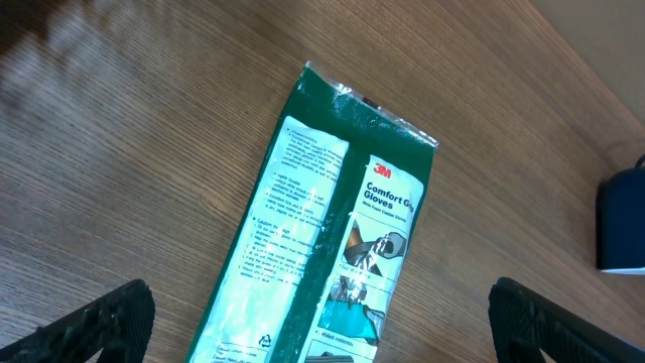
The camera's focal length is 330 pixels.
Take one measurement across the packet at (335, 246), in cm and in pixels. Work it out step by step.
Physical span ≈ 12.3 cm
Opposite edges: (245, 211), (399, 271)
Span in pixels = √((399 − 245)² + (271 − 211)²) = 165 px
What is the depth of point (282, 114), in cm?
24.1
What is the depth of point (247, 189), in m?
0.230
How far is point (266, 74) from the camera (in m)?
0.245
